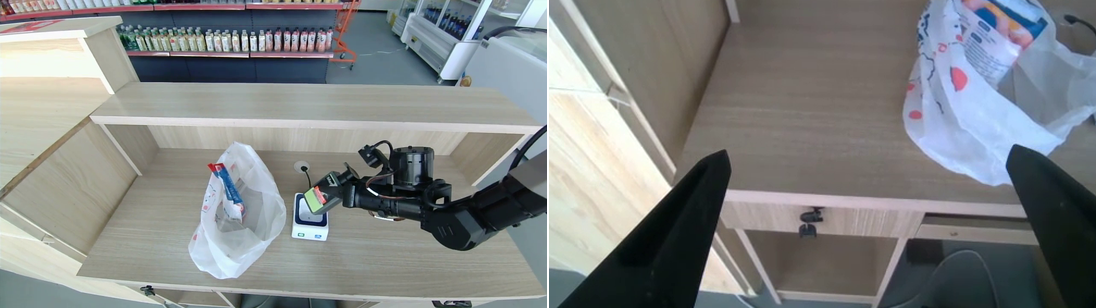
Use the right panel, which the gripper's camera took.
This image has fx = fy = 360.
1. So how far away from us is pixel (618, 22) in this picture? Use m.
about 0.353 meters
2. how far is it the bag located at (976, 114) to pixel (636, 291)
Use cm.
about 36.9 centimeters
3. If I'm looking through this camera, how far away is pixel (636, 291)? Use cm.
about 7.4 centimeters
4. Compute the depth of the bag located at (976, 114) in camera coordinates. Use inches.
about 14.8 inches
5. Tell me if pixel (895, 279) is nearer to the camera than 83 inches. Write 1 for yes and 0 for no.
1
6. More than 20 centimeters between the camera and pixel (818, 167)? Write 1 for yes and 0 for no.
1
